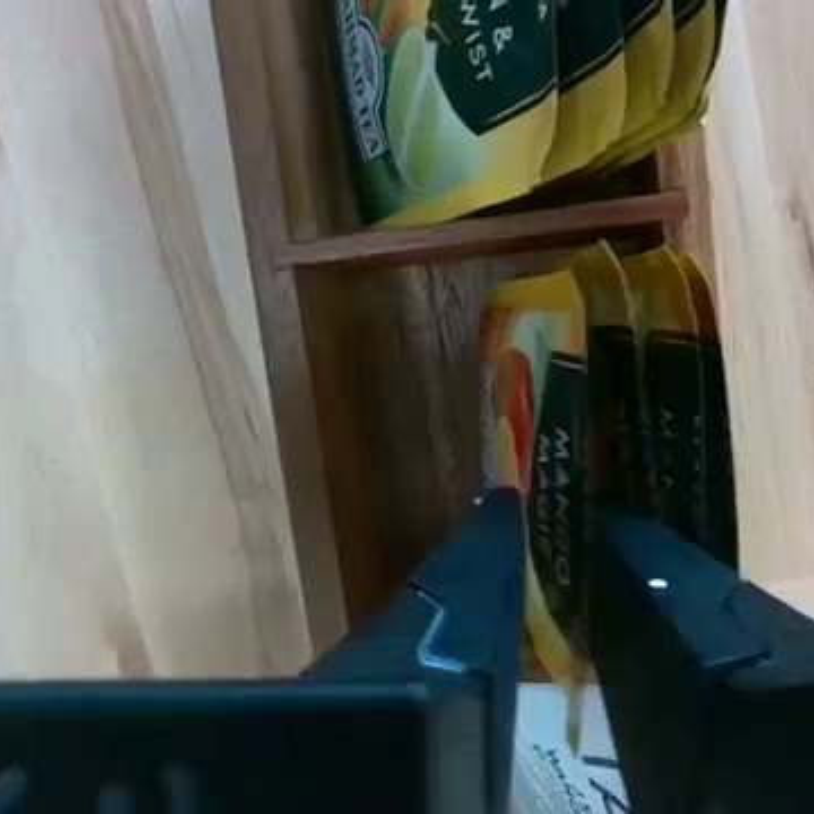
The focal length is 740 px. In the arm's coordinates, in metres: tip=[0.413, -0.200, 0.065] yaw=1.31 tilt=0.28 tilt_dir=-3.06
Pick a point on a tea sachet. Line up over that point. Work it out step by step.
Tea sachet: at (555, 464)
Spot straight below the gripper: (564, 527)
Offset right in the picture ≈ -0.002 m
Offset up in the picture ≈ 0.011 m
Picture right, in the arm's axes = (cos(yaw), sin(yaw)) = (cos(1.31), sin(1.31)) = (0.258, 0.966)
Picture up, in the arm's axes = (-sin(yaw), cos(yaw)) = (-0.966, 0.258)
Move = offset right * picture right + offset up * picture up = -0.002 * (0.258, 0.966) + 0.011 * (-0.966, 0.258) = (-0.011, 0.001) m
Goal = tip + move = (0.413, -0.200) + (-0.011, 0.001) = (0.402, -0.199) m
Length of the move = sqrt((-0.011)^2 + 0.001^2) = 0.011 m
Lined up before the move (within 0.02 m)? 0.011 < 0.02, so yes
